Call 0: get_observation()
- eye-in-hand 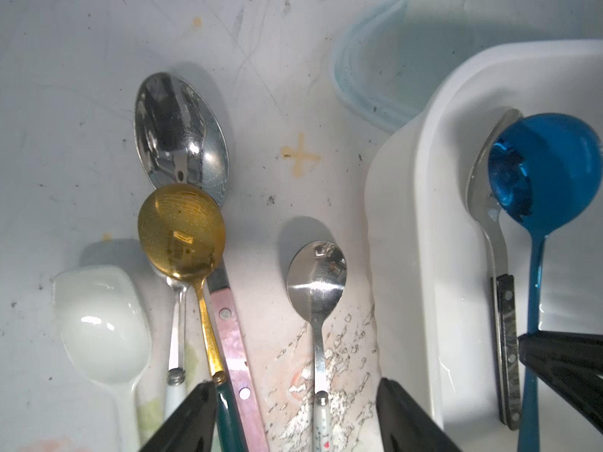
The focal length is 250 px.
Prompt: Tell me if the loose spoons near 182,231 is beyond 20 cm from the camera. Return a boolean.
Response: false

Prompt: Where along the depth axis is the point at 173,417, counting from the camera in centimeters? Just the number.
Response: 7.1

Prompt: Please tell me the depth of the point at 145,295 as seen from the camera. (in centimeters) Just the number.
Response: 13.5

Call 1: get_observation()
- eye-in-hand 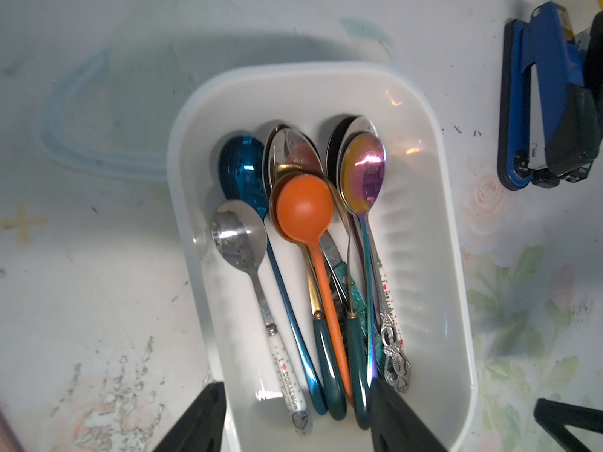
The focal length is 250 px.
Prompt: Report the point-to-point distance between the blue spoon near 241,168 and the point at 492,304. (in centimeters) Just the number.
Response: 28.1

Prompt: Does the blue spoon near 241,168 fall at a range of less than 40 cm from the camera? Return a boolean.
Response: true

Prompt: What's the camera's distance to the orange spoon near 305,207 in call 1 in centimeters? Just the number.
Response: 18.1

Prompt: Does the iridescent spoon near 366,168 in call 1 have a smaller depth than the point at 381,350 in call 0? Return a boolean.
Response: false

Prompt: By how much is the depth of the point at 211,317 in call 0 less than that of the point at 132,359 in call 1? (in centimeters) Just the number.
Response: 3.4

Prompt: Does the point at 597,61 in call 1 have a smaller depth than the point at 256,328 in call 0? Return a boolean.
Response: false

